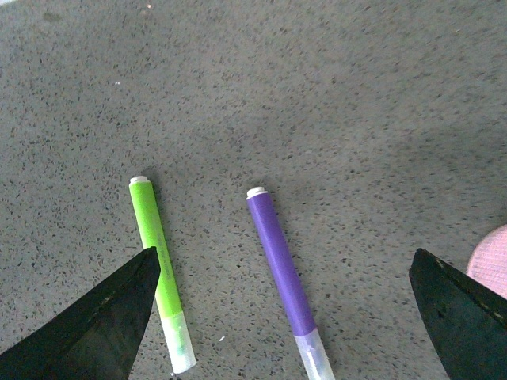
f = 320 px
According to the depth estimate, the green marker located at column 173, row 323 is 0.205 m from the camera.
